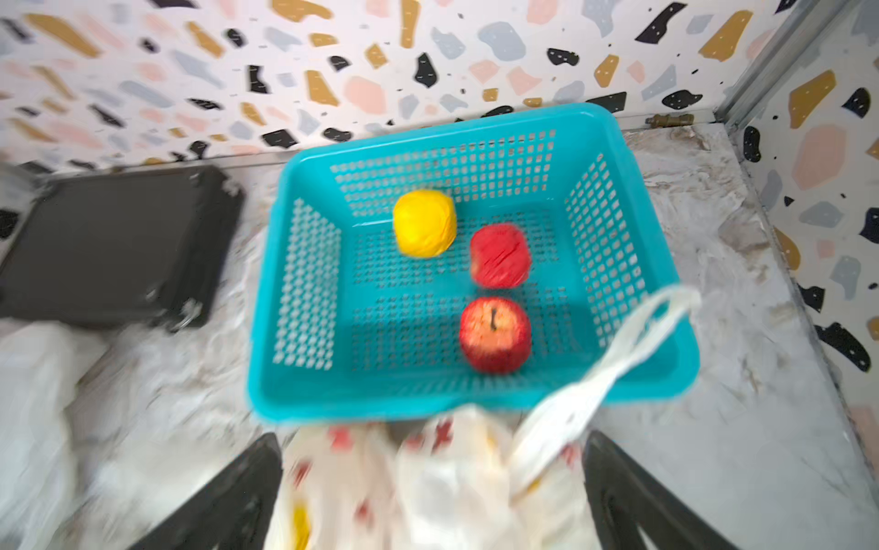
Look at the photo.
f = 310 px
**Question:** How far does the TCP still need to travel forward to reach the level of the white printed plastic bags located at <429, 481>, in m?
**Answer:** Approx. 0.049 meters.

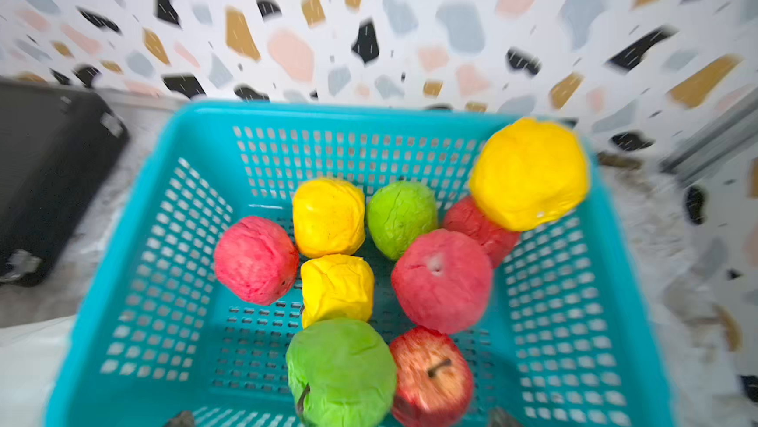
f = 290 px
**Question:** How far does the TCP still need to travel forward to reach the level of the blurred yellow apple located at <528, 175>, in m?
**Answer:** Approx. 0.147 meters.

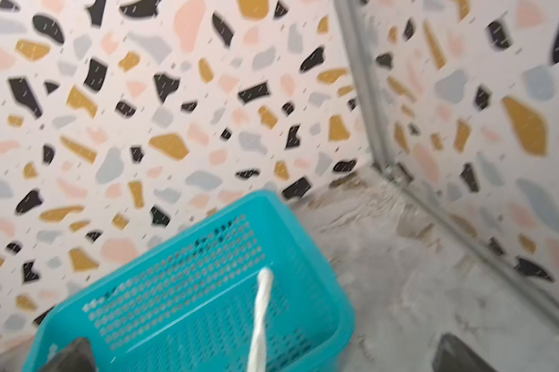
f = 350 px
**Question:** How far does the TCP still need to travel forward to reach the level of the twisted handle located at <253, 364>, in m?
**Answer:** Approx. 0.107 meters.

